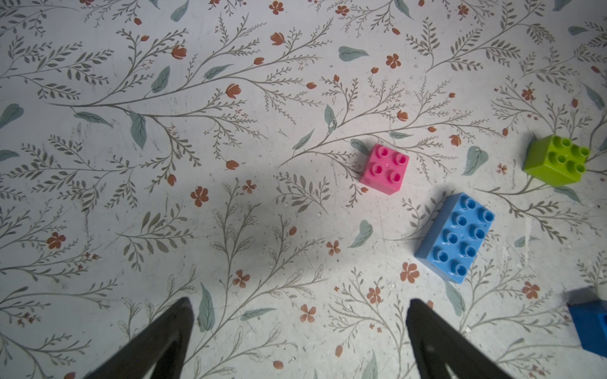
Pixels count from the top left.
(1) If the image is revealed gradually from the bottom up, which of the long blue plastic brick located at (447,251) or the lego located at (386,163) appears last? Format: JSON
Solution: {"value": "the lego"}
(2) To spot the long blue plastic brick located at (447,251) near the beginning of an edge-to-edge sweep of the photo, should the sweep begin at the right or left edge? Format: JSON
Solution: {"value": "right"}
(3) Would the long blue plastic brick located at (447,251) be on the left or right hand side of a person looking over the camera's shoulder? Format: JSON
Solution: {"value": "right"}
